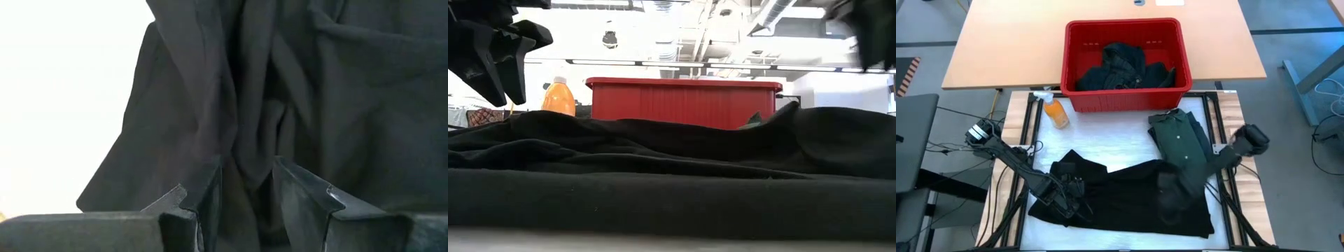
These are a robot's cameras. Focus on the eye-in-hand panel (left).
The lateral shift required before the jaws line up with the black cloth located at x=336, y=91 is 6.4 centimetres to the right.
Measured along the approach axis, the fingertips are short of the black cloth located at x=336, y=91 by 5.5 centimetres.
